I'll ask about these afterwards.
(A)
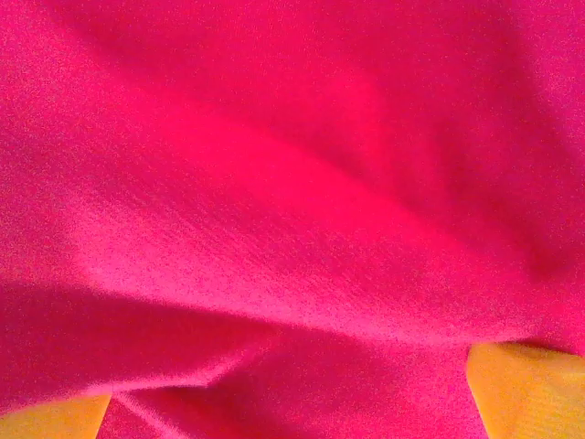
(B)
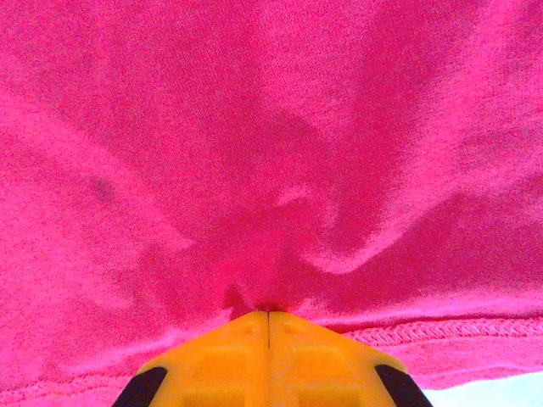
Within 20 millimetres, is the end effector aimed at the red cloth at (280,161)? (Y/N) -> N
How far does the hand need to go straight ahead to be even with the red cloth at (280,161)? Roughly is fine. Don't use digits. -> Eleven millimetres
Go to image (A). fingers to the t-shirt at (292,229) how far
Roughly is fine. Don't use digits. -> Thirty-nine millimetres
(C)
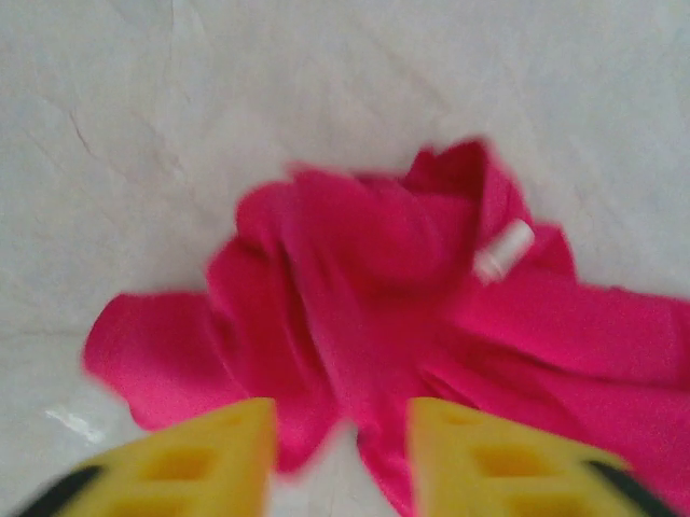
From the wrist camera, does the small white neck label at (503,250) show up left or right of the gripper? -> Right
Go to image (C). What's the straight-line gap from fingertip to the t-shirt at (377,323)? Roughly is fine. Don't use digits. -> One hundred thirty-one millimetres
